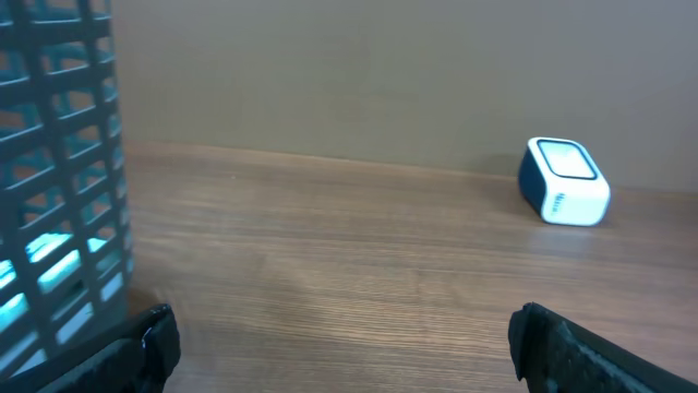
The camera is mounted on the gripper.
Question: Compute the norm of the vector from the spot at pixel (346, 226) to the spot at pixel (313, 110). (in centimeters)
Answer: 24

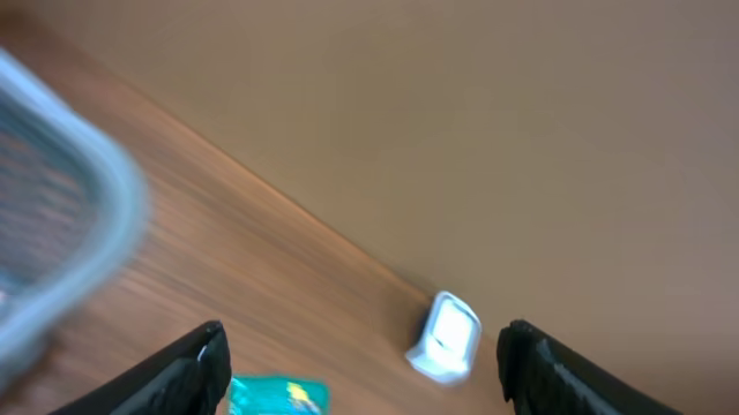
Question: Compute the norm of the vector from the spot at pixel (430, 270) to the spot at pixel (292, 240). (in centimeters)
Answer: 26

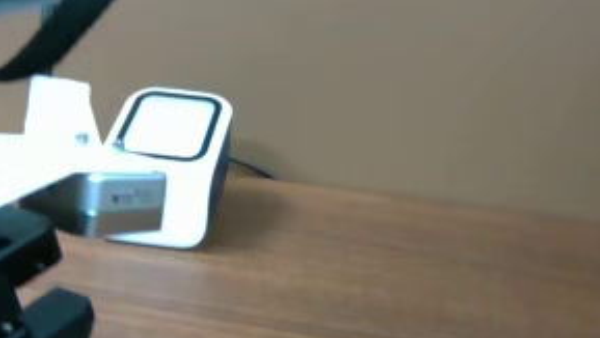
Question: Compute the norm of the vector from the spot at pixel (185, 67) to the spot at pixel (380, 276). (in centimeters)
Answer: 27

